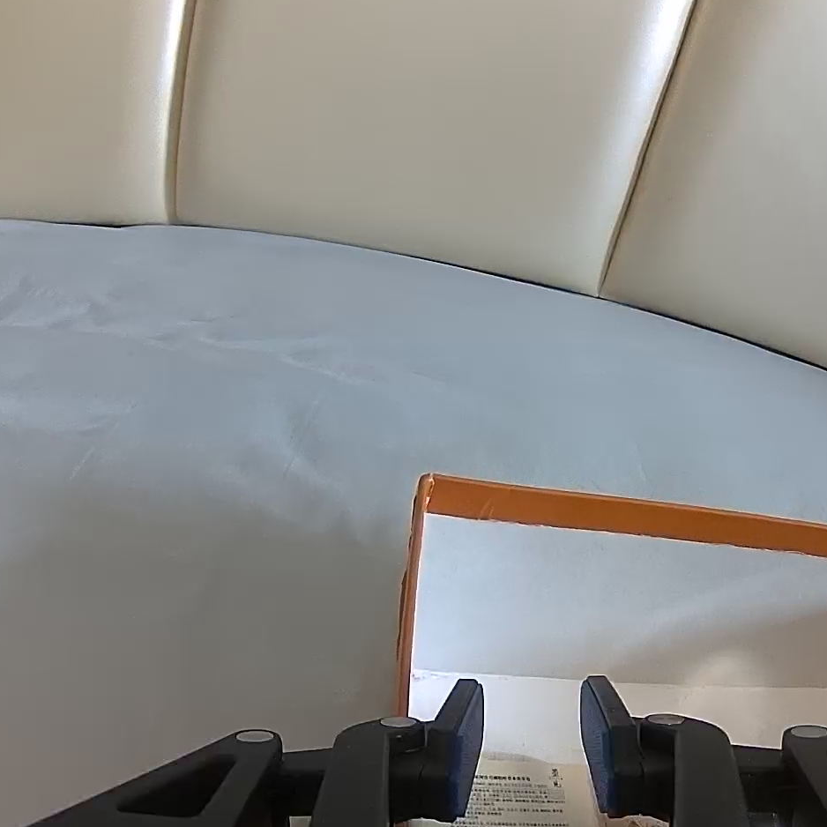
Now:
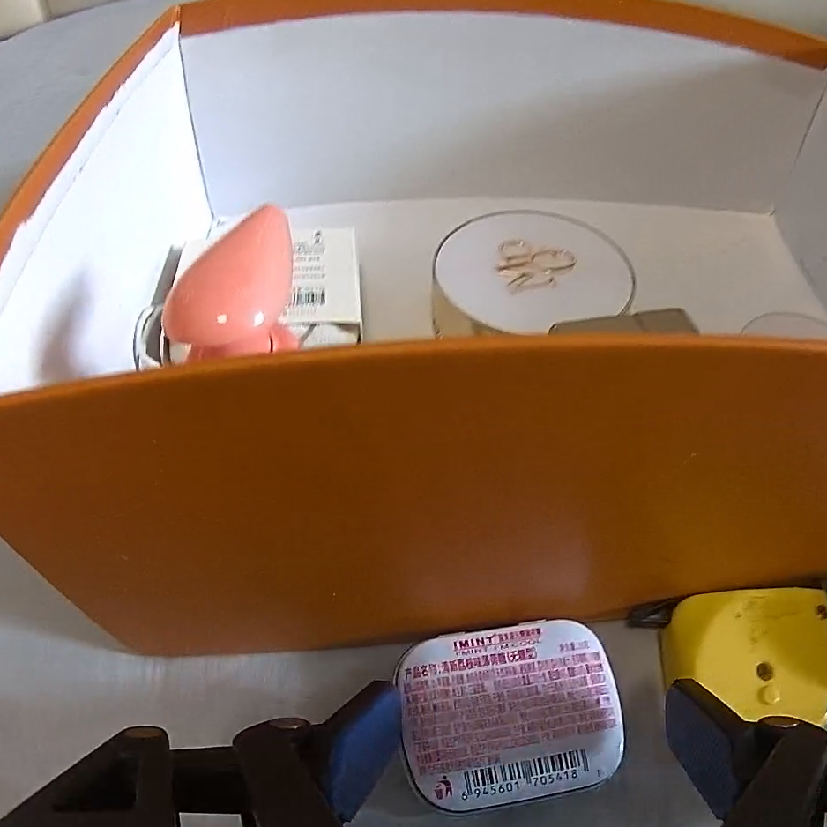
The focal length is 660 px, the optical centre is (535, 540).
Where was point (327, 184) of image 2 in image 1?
[532, 660]
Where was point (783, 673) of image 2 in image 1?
out of view
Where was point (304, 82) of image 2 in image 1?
[544, 579]
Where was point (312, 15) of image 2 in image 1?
[575, 522]
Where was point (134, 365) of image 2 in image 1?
out of view
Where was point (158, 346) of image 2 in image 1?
out of view
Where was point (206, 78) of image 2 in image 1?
[443, 554]
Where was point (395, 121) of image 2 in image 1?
[618, 622]
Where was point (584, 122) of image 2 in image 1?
[781, 632]
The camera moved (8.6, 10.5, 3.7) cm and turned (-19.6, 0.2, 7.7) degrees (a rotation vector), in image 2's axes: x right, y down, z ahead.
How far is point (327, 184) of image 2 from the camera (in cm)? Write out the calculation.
Match in image 1: (532, 660)
Lens distortion: too large to triangulate
Estimated depth ~ 23.8 cm
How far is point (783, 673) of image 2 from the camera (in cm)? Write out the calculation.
Match in image 1: out of view, so can't triangulate
Estimated depth ~ 16.9 cm
